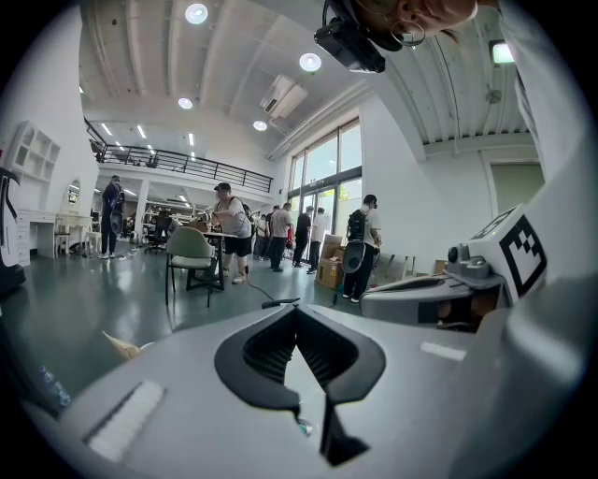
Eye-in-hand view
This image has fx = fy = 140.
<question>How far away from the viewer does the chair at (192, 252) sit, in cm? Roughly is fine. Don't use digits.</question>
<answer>One hundred twelve centimetres</answer>
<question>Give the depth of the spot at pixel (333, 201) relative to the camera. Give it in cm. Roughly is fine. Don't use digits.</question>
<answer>Four hundred centimetres</answer>
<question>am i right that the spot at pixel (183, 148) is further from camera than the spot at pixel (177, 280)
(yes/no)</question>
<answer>Yes</answer>
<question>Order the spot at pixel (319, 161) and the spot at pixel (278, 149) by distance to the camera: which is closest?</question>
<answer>The spot at pixel (319, 161)</answer>
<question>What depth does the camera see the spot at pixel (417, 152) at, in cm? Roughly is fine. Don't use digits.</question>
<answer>One hundred sixty-four centimetres</answer>
